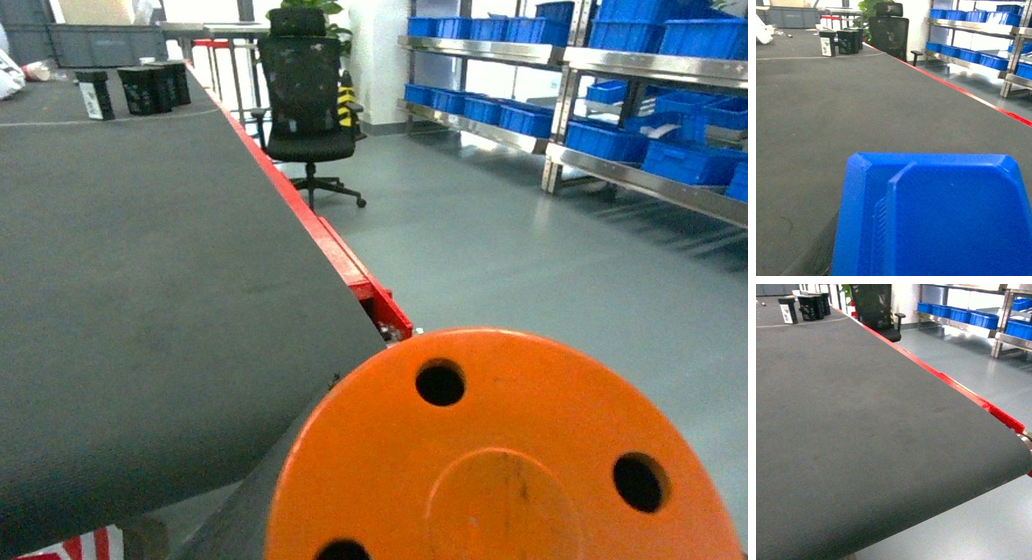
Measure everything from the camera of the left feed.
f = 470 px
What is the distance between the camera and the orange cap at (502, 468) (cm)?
7.3 centimeters

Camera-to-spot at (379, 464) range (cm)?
7.4 centimeters

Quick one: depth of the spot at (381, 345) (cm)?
48.4 centimeters

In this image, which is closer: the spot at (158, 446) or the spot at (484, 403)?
The spot at (484, 403)

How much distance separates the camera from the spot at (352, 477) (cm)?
7.3 centimeters

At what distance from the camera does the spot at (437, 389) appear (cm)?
9.1 centimeters

